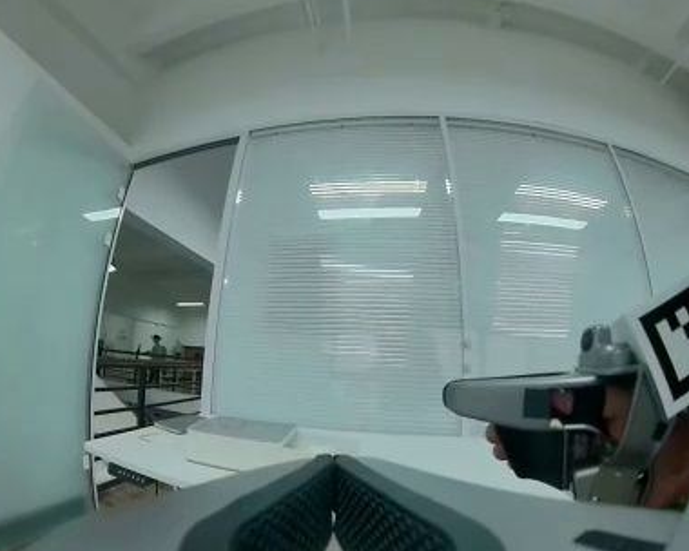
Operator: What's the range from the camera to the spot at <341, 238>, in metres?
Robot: 1.19 m.
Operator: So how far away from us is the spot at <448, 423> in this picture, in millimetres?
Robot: The depth is 898 mm.
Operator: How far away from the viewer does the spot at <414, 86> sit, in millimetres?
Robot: 1406 mm or so.
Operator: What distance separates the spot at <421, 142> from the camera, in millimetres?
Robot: Close to 1310 mm.
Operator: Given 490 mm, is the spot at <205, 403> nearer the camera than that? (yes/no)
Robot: No.
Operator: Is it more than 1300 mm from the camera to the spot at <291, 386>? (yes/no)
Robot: No.
